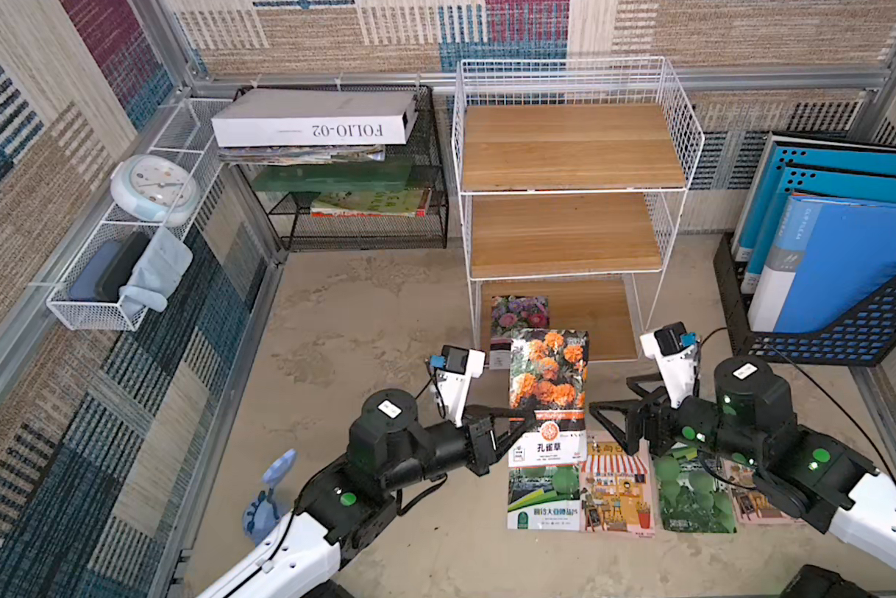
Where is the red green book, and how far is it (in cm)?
(396, 202), 102.8 cm
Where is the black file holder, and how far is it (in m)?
(866, 330), 0.940 m
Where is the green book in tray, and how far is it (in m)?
(391, 176), 1.033 m
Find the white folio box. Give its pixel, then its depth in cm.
(248, 116), 84.1 cm
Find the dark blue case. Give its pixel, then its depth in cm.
(109, 266), 66.2 cm
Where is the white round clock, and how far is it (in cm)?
(156, 189), 76.5 cm
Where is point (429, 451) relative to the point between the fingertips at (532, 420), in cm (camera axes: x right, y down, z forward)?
-11.8, 1.7, -8.1
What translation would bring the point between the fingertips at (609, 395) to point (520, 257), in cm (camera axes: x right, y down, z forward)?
-11.7, -19.0, 13.5
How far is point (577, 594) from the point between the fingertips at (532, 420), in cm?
28.5
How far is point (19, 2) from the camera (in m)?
0.636
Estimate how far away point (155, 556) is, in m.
0.862
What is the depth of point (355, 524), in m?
0.549
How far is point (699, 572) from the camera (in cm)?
81.4
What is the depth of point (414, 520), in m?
0.861
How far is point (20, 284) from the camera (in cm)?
63.7
